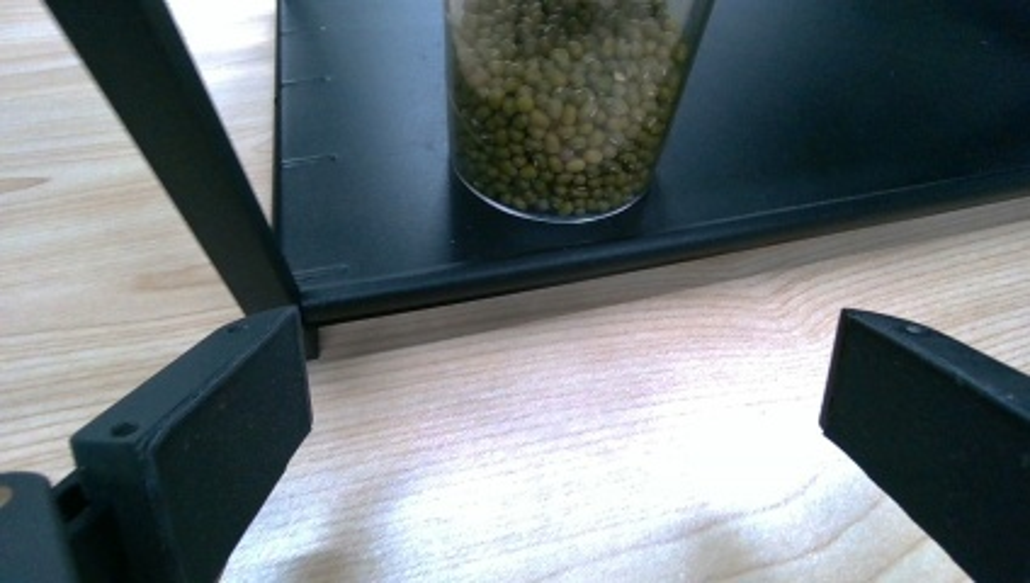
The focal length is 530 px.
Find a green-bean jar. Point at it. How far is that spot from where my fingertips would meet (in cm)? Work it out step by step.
Where the fingertips would meet: pixel (559, 326), depth ~ 11.4 cm
Green-bean jar: pixel (567, 66), depth ~ 11.6 cm
Forward = object depth - fingertip depth = 11.6 - 11.4 = 0.2 cm
Right of the fingertips ~ 0.2 cm
Down from the fingertips ~ -5.7 cm
Straight-line distance = sqrt(forward**2 + right**2 + down**2) = sqrt(0.2**2 + 0.2**2 + (-5.7)**2) = 5.7 cm
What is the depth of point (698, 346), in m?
0.14
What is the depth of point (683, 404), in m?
0.12
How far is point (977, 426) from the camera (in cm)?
6.5
